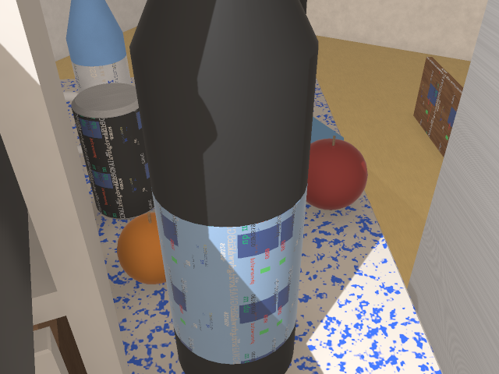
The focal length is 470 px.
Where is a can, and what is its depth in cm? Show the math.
Location: (114, 149)
Opposite edges: (101, 84), (123, 219)
Apparent size = √((123 − 101)² + (219 − 84)²) = 137 px
Real size ≈ 13.2 cm
Depth = focal length × real size ÷ apparent size = 470 × 13.2 ÷ 137 = 45.3 cm
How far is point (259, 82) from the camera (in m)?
0.19
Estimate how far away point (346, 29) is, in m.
3.39
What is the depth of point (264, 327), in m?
0.29
